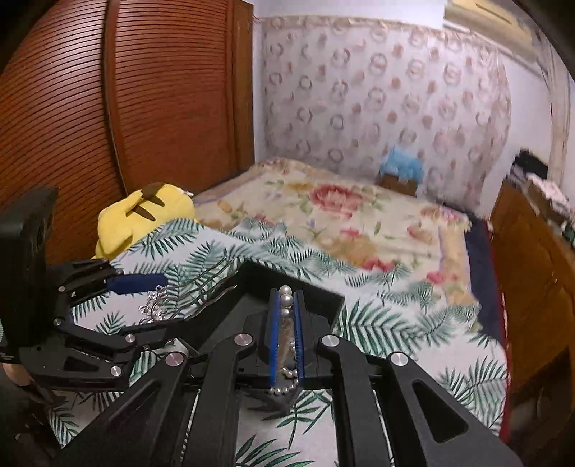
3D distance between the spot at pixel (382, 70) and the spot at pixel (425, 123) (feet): 1.8
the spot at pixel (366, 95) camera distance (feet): 4.8
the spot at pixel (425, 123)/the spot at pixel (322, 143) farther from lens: spot at pixel (322, 143)
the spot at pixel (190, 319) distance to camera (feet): 0.7
